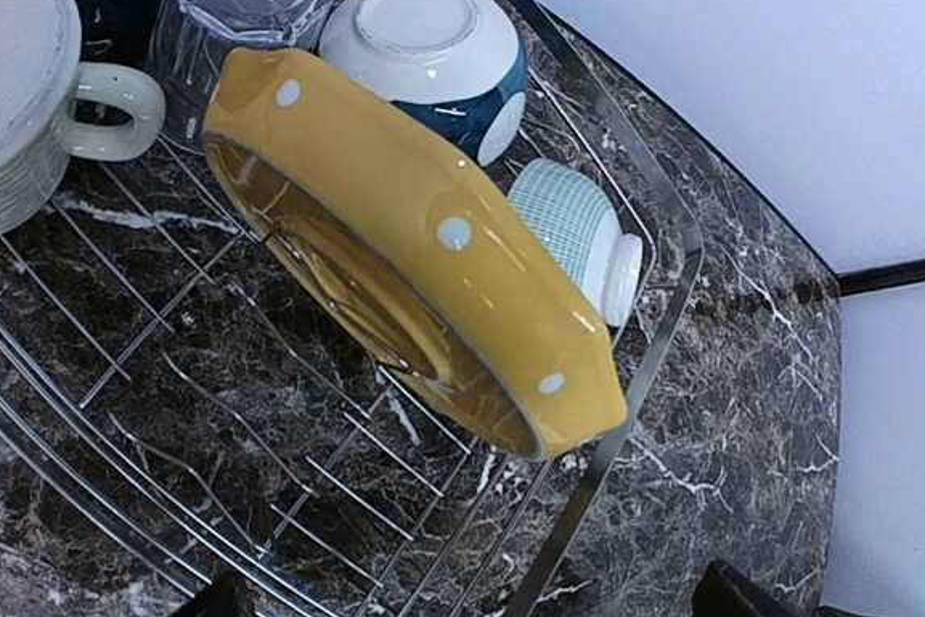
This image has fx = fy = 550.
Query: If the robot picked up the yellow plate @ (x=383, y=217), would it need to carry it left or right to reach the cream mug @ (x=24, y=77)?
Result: left
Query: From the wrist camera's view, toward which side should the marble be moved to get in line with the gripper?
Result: right
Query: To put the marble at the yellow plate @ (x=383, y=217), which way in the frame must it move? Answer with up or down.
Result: up
